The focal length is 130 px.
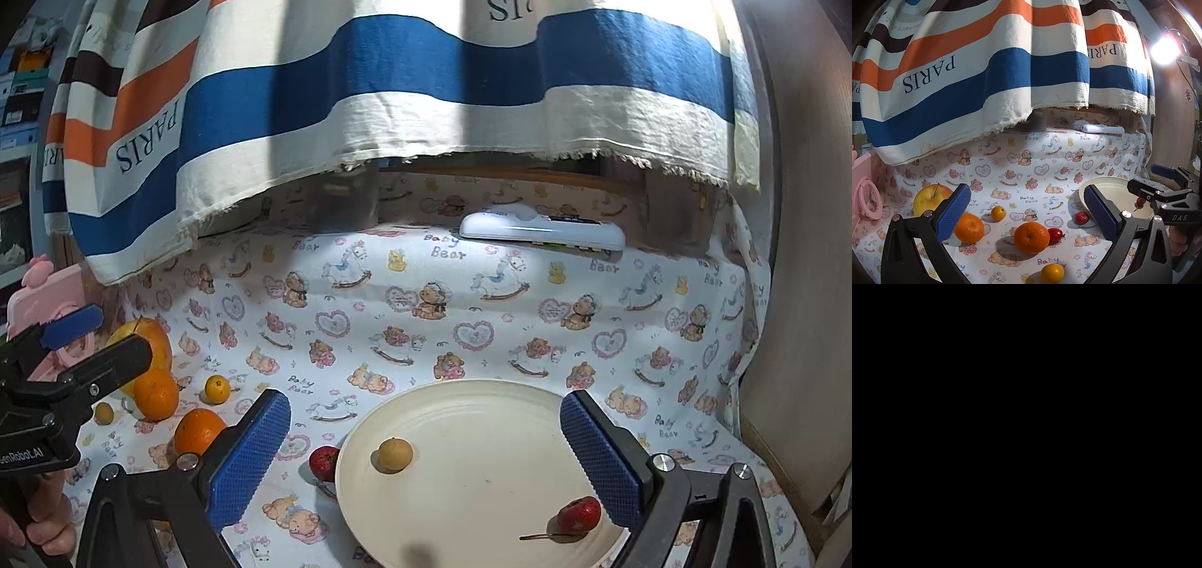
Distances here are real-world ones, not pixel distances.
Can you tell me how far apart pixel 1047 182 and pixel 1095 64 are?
0.363 metres

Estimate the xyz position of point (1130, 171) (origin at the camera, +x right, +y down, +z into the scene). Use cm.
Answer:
(37.1, 9.1, 36.6)

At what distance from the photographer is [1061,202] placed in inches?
10.86

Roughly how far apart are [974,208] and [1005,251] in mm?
125

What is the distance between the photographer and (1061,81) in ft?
0.736

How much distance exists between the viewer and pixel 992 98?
17.0 cm

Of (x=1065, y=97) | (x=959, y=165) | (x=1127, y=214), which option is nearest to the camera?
(x=1127, y=214)

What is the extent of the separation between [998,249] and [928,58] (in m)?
0.366

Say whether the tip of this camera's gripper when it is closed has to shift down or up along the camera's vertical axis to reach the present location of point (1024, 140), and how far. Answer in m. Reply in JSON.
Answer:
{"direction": "up", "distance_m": 0.045}

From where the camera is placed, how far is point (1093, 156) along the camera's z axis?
1.067 ft

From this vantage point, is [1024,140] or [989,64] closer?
[989,64]

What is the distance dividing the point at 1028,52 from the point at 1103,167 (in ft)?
1.178

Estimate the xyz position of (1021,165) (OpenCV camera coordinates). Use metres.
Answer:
(-0.011, 0.043, 0.290)

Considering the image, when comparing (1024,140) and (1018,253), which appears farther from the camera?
(1024,140)

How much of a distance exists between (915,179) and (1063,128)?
42.0cm

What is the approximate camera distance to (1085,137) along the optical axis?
1.000ft

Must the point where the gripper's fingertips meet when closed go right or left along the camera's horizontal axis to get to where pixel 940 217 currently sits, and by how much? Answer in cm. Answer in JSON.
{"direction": "left", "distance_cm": 5.1}

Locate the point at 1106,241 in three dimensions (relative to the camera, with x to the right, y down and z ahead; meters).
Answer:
(0.133, 0.158, 0.150)

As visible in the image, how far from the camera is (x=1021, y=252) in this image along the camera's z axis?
152 mm

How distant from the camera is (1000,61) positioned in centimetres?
15.9

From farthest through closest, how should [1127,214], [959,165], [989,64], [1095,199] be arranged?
[959,165]
[989,64]
[1095,199]
[1127,214]

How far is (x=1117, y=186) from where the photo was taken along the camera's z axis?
0.978 feet

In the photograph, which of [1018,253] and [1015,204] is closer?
[1018,253]

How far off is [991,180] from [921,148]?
168 mm

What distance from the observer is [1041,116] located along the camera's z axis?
12.01 inches

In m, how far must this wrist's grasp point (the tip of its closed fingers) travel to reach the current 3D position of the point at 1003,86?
0.124

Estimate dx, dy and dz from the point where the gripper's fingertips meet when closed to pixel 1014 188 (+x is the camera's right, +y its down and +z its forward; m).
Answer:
(-0.029, 0.066, 0.177)
